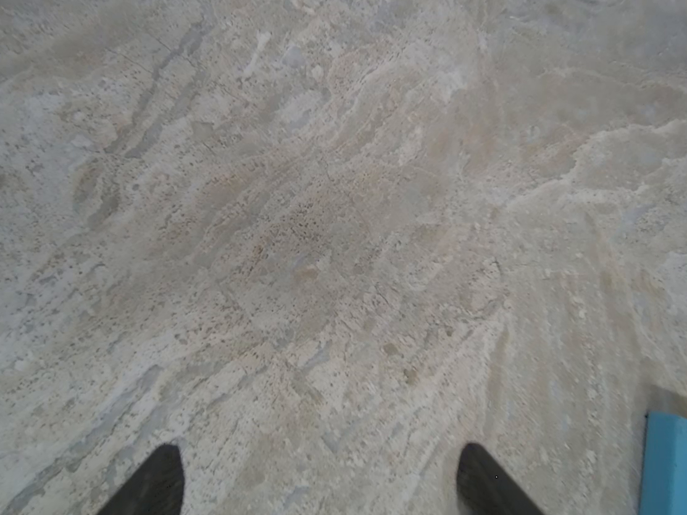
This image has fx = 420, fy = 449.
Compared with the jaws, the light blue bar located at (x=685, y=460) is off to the right.
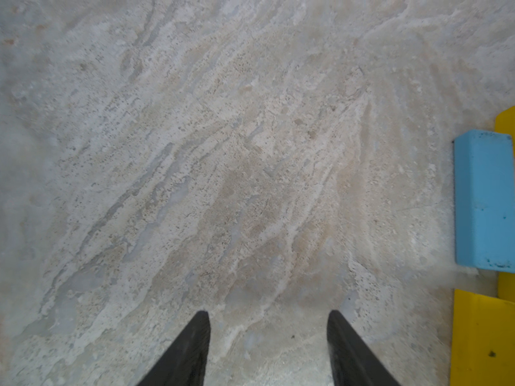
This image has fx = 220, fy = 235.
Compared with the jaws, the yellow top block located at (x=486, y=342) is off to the right.
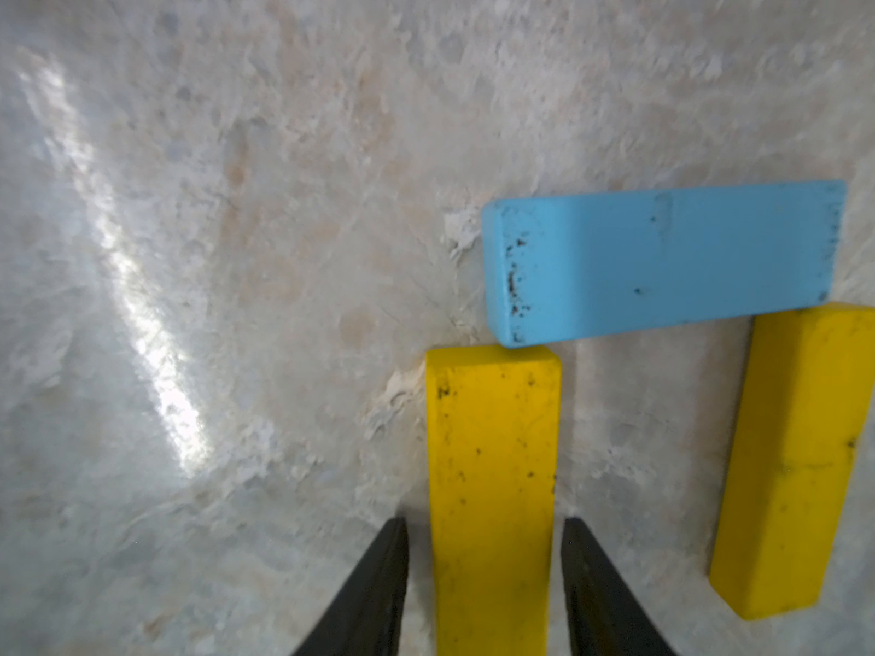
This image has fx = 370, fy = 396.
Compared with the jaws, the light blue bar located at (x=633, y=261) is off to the right.
